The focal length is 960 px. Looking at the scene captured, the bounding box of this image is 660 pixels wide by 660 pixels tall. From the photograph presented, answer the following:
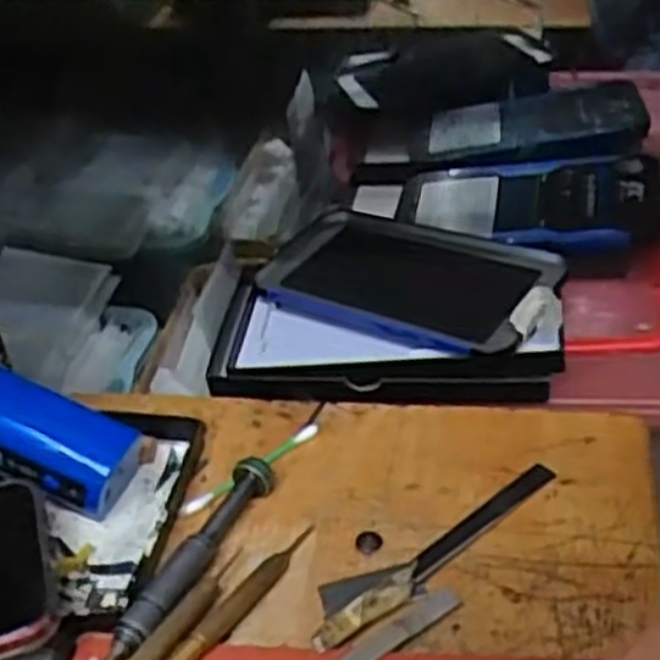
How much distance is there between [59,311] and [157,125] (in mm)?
228

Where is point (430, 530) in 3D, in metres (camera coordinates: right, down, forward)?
(0.041, 0.081, 0.384)

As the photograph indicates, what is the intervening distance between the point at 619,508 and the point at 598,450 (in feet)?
0.11

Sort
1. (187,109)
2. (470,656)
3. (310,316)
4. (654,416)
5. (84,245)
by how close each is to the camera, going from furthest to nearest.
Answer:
(187,109) > (84,245) > (310,316) > (654,416) > (470,656)

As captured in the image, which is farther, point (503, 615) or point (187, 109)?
point (187, 109)

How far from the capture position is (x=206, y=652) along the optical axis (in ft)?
1.12

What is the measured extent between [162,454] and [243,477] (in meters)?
0.05

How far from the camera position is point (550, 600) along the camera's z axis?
352 millimetres

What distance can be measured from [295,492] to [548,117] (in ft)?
1.11

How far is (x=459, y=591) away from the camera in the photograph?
0.36 m

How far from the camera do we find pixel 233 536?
392mm

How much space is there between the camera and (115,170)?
78.4 centimetres

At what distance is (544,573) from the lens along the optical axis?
0.36m

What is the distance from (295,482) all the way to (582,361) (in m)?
0.18

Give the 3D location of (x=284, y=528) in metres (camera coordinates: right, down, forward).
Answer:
(-0.018, 0.082, 0.395)

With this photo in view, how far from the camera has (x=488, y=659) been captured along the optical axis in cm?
33.0

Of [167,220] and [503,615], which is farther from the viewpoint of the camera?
[167,220]

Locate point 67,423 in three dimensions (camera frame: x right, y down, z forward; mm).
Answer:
(-104, 38, 392)

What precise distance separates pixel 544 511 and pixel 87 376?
1.078 ft

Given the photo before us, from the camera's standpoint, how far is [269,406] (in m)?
0.45

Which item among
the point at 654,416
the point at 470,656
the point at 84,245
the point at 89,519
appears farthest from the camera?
the point at 84,245

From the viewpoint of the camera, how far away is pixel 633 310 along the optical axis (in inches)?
20.31

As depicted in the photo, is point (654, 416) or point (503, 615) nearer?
point (503, 615)
